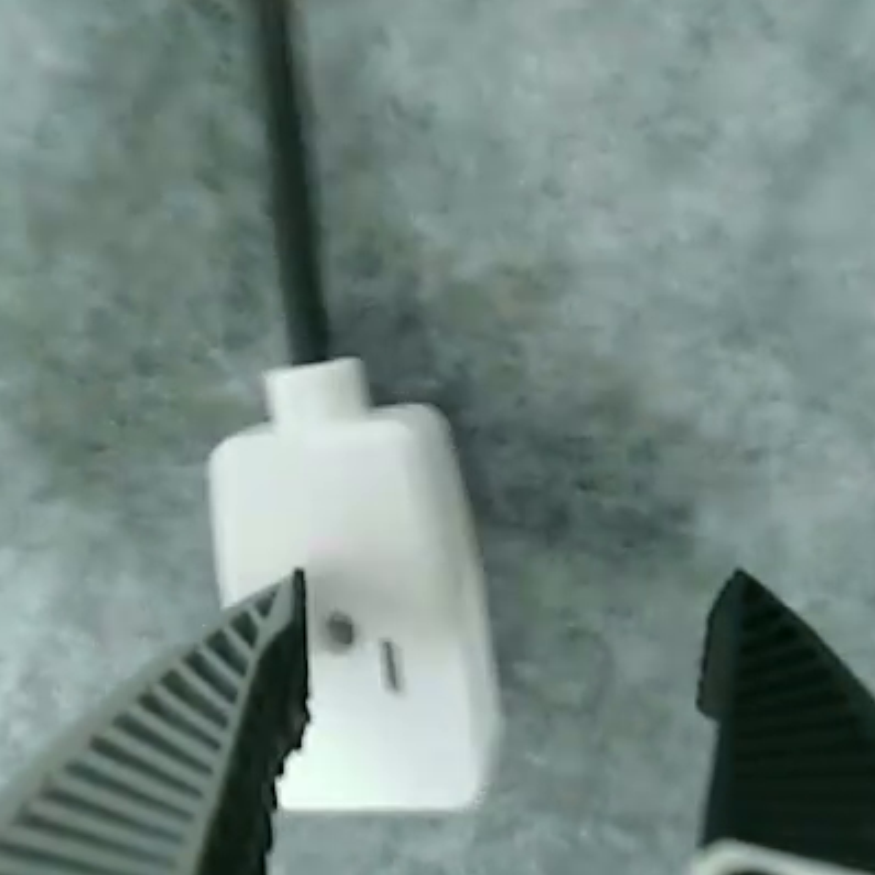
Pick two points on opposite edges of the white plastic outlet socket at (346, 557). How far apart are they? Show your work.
Physical span ≈ 6.5 cm
Endpoints: (315, 366), (389, 810)
Span in the image = sqrt((389 - 315)^2 + (810 - 366)^2) = 450 px
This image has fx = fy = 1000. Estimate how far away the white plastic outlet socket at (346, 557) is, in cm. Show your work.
Distance from the camera = focal length * physical span / span in the image = 1000 * 6.5 / 450 = 14.4 cm
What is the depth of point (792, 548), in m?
0.148
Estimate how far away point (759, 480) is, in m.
0.145
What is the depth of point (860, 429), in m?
0.142
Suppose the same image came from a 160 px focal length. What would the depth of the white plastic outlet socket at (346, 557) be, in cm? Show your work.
Distance from the camera = focal length * physical span / span in the image = 160 * 6.5 / 450 = 2.3 cm
